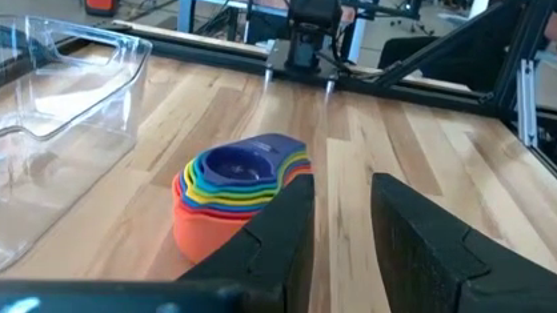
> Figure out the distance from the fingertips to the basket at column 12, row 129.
around 8.8 inches
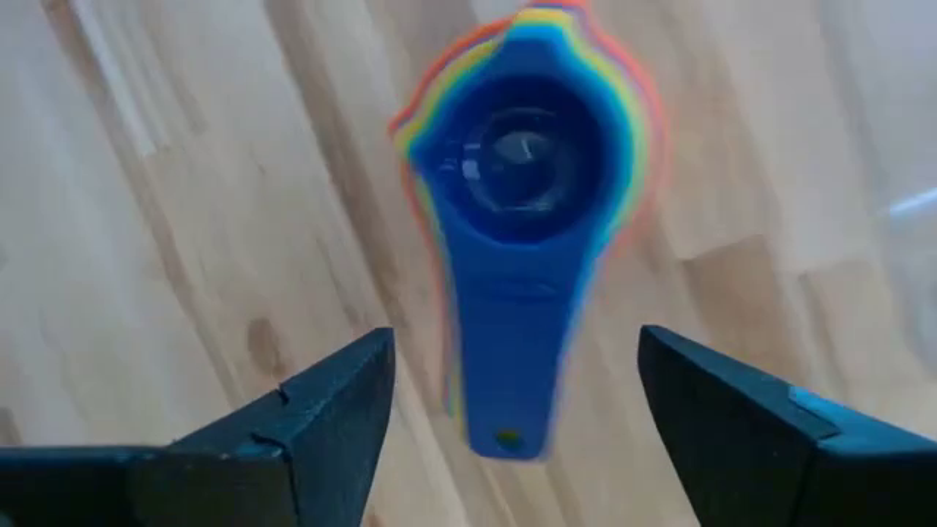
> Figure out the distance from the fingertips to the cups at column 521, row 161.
around 2.5 inches
